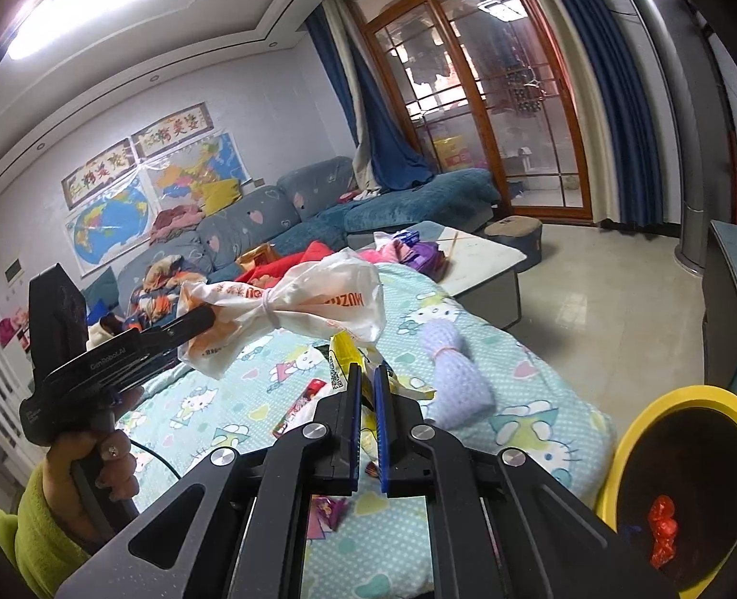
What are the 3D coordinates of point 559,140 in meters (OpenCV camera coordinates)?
(1.406, -1.172, 1.594)

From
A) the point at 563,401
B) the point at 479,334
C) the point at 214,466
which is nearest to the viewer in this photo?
the point at 214,466

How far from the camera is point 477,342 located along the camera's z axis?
0.350 m

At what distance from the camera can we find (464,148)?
2259mm

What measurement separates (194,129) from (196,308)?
125.55 inches

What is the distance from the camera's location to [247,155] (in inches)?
105.66

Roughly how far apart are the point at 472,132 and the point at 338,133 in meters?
1.627

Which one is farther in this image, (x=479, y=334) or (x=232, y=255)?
(x=232, y=255)

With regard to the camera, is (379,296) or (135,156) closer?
(379,296)

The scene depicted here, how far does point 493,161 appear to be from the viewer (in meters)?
2.078

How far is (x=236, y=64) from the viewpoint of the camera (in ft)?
7.595

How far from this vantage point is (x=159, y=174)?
2160 millimetres

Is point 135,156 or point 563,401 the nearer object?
point 563,401

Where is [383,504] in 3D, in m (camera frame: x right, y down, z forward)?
(0.013, 0.178, 0.210)

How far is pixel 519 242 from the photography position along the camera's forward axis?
138.4 centimetres

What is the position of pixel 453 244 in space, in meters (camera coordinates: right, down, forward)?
(0.312, -0.202, 1.039)

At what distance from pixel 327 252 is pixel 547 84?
2.149 m

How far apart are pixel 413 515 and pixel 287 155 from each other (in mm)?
3429

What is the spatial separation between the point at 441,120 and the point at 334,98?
1.315 metres

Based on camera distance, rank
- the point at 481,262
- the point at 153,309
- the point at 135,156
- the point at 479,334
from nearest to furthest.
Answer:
the point at 479,334
the point at 481,262
the point at 153,309
the point at 135,156

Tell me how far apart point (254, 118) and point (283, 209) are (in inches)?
48.11

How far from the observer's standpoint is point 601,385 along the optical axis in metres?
0.720

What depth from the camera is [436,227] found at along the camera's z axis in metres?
1.272
